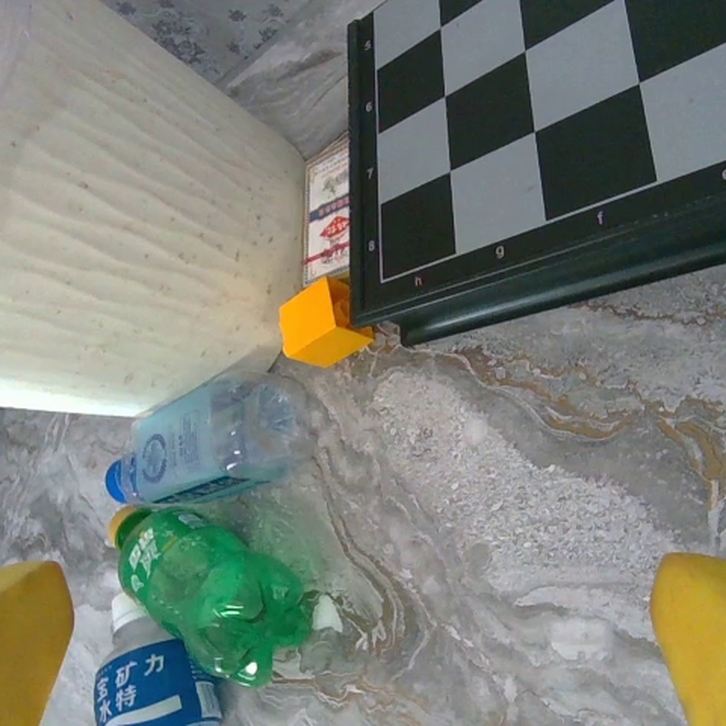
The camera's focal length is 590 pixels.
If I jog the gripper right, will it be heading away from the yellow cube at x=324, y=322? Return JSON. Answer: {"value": true}
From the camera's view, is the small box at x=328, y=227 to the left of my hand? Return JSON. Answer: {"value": true}
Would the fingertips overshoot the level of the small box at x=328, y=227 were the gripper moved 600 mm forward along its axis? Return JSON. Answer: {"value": true}
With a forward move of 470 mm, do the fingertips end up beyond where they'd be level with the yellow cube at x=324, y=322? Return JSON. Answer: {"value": true}
